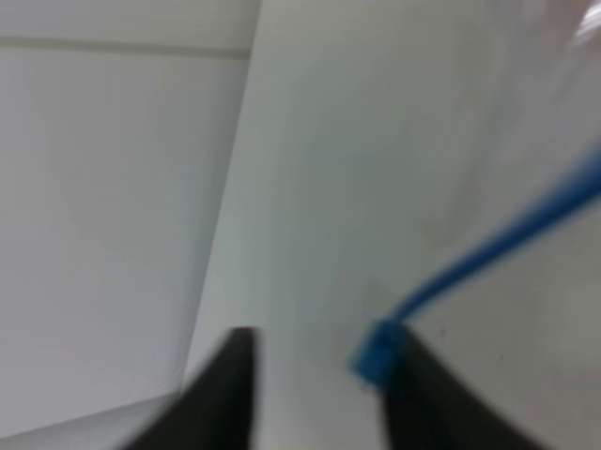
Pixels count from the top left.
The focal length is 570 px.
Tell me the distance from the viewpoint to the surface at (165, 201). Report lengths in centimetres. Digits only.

48.3

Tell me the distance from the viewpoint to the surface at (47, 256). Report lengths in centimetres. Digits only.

45.7

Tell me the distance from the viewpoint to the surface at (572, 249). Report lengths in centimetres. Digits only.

23.8

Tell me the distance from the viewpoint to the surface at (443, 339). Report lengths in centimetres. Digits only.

31.3

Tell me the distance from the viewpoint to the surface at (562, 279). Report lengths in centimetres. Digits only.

24.4

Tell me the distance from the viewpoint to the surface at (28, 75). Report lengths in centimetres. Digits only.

35.1

